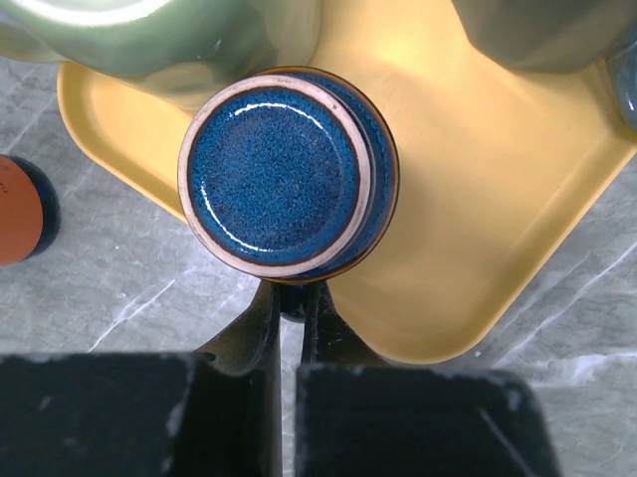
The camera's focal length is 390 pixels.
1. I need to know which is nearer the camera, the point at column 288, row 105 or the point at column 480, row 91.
the point at column 288, row 105
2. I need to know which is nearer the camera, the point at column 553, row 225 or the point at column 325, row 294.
the point at column 325, row 294
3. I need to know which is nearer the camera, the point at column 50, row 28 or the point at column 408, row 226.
the point at column 50, row 28
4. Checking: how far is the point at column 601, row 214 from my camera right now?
16 cm
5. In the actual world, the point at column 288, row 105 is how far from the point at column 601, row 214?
15 cm
